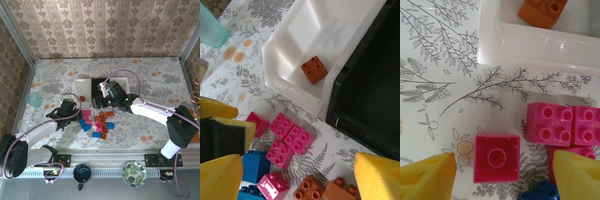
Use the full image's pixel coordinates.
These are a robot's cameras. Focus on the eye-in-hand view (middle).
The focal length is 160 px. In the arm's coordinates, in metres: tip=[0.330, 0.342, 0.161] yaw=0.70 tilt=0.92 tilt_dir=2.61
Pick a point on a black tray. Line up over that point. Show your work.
Black tray: pixel (387, 96)
Spot straight below the gripper: (341, 165)
Error right in the picture ≈ 0.072 m
Error up in the picture ≈ 0.084 m
Picture right, in the arm's axes = (cos(yaw), sin(yaw)) = (cos(0.70), sin(0.70)) = (0.765, 0.644)
Picture up, in the arm's axes = (-sin(yaw), cos(yaw)) = (-0.644, 0.765)
Move = error right * picture right + error up * picture up = 0.072 * (0.765, 0.644) + 0.084 * (-0.644, 0.765) = (0.001, 0.111) m
Goal = tip + move = (0.330, 0.342) + (0.001, 0.111) = (0.331, 0.453) m
Distance to move = sqrt(0.001^2 + 0.111^2) = 0.111 m
Lined up before moving (within 0.02 m)? 0.111 >= 0.02, so no
